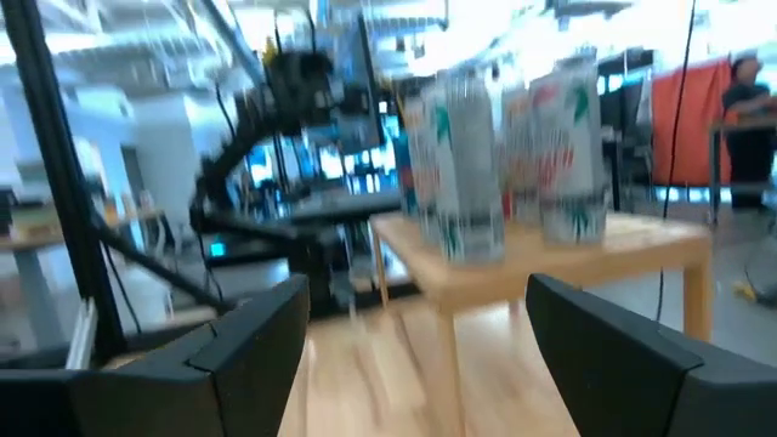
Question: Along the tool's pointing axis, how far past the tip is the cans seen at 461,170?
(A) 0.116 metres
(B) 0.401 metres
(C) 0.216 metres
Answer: (C) 0.216 metres

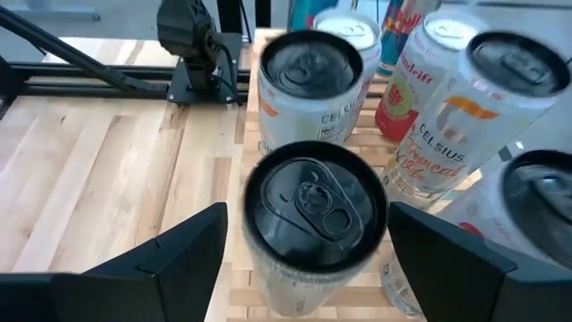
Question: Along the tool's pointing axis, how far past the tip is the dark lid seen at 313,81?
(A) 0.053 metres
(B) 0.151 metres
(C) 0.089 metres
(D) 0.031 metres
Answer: (A) 0.053 metres

